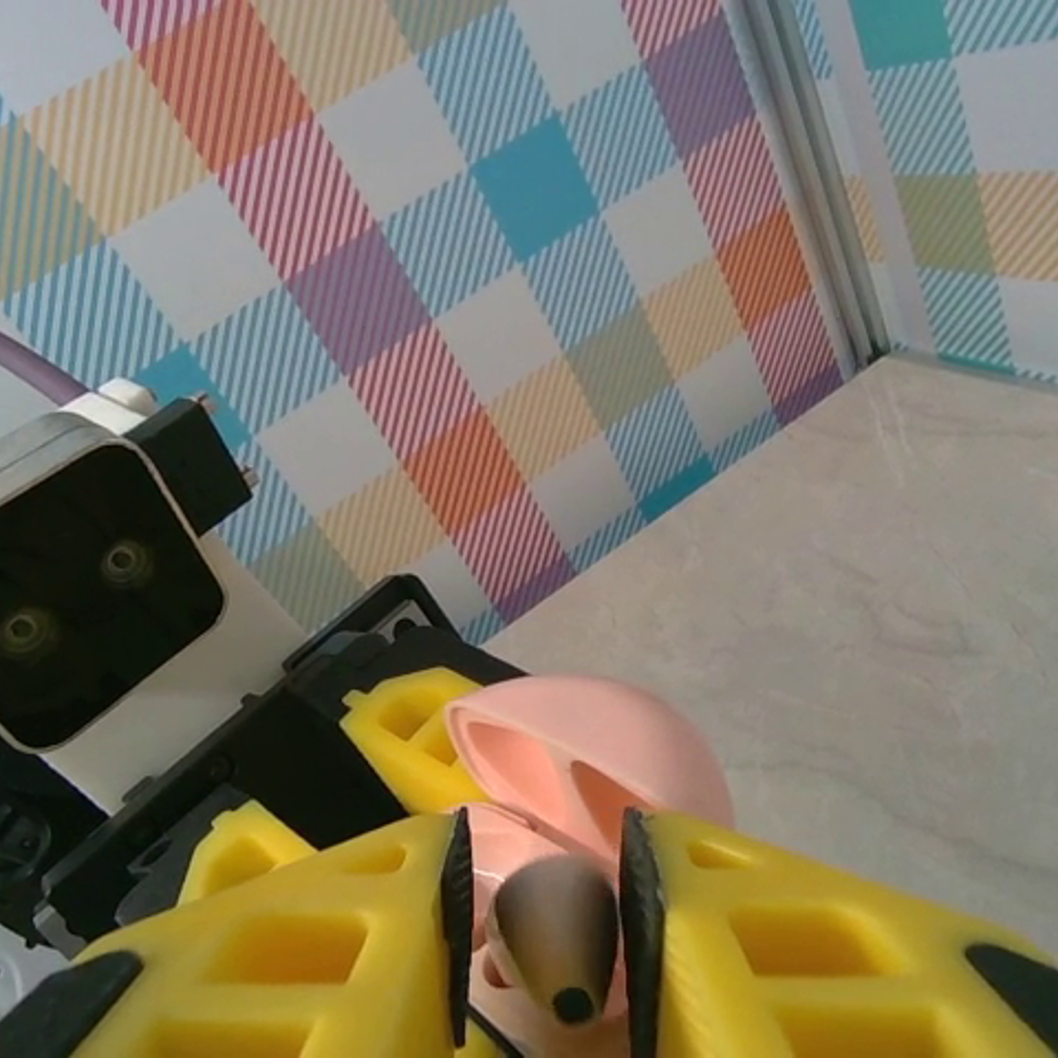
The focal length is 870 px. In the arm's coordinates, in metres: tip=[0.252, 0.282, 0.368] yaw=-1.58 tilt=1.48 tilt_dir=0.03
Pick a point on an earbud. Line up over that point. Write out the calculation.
Earbud: at (560, 940)
Where the gripper would land: (563, 883)
Error right in the picture ~ -0.001 m
Error up in the picture ~ -0.006 m
Picture right, in the arm's axes = (cos(yaw), sin(yaw)) = (cos(-1.58), sin(-1.58)) = (-0.009, -1.000)
Picture up, in the arm's axes = (-sin(yaw), cos(yaw)) = (1.000, -0.009)
Move = error right * picture right + error up * picture up = -0.001 * (-0.009, -1.000) + (-0.006) * (1.000, -0.009) = (-0.006, 0.001) m
New position = tip + move = (0.252, 0.282) + (-0.006, 0.001) = (0.246, 0.283) m
Distance to move = sqrt((-0.006)**2 + 0.001**2) = 0.006 m
Lined up before the move (within 0.02 m)? 0.006 < 0.02, so yes
